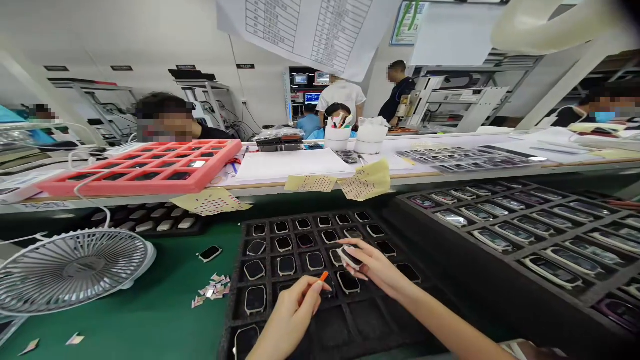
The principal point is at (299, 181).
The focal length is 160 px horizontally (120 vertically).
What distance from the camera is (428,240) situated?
1.224ft

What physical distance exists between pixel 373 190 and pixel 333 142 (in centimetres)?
27.7

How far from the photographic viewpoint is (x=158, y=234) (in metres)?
0.495

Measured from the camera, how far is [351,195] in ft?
1.452

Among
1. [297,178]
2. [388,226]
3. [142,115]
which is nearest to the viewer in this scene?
[297,178]

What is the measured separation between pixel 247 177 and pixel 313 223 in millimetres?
279

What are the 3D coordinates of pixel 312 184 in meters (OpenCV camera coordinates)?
(0.031, 0.010, 0.389)

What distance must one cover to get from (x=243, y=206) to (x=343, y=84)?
79.35 inches

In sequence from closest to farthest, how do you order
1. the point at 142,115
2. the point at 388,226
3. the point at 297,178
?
the point at 297,178, the point at 388,226, the point at 142,115

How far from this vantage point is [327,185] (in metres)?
0.398

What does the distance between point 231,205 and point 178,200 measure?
0.117 m

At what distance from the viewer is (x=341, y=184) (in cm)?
40.5

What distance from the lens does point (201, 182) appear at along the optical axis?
0.348m

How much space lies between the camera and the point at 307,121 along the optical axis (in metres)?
2.354

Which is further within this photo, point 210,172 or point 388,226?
point 388,226

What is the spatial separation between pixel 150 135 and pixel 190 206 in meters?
0.720

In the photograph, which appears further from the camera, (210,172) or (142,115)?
(142,115)

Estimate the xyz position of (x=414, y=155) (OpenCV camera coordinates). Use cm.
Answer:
(37.1, -10.9, 51.4)

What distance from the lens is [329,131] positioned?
56.8 cm

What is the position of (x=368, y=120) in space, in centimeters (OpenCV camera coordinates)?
(21.8, -25.5, 50.5)

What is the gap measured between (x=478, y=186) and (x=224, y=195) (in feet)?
2.381

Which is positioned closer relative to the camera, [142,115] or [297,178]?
[297,178]

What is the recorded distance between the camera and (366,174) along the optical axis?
1.210 ft
